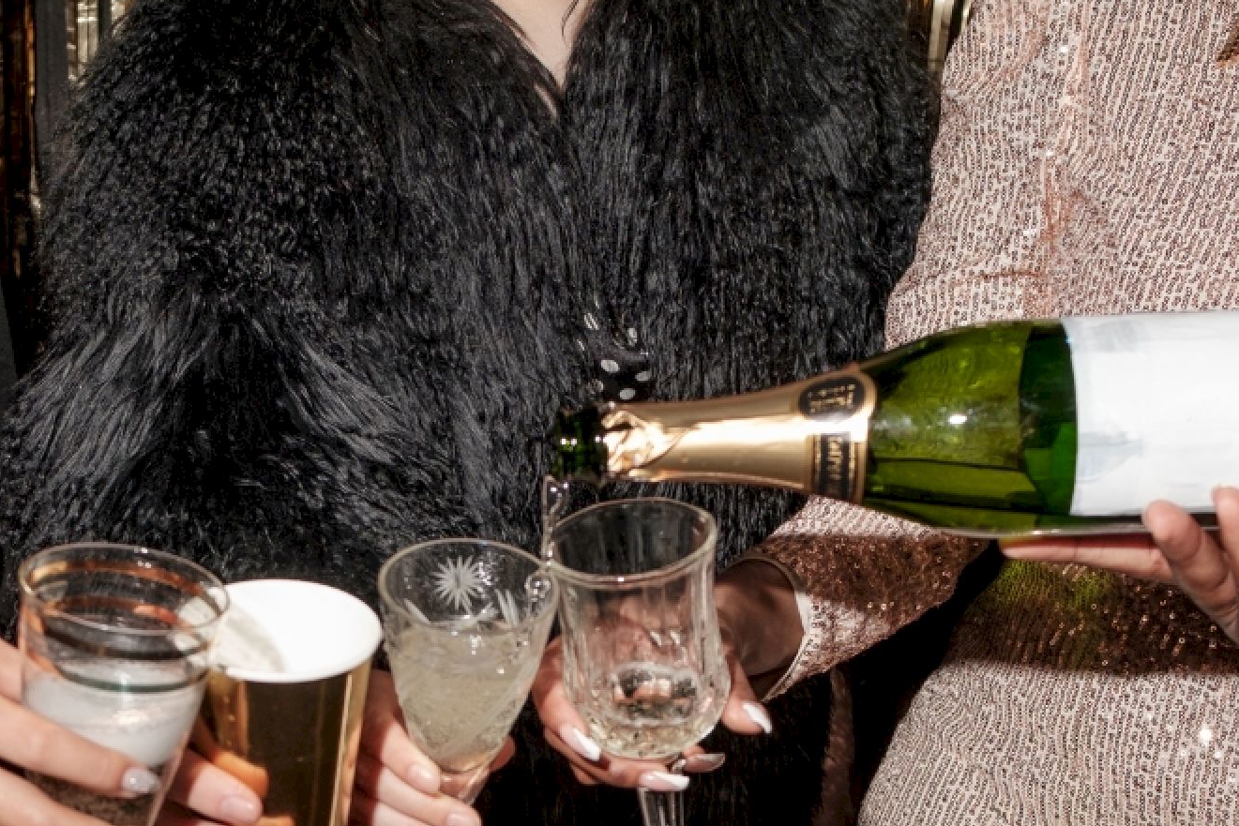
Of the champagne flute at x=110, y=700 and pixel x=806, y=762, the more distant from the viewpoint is pixel x=806, y=762.
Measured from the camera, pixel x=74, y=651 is 90.0 cm away.
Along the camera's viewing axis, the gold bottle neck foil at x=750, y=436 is 100.2 cm out.
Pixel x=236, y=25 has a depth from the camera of 109.6 cm.
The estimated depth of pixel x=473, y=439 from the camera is 114.6 cm.
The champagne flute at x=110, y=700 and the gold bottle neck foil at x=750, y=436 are 27.6 cm apart.
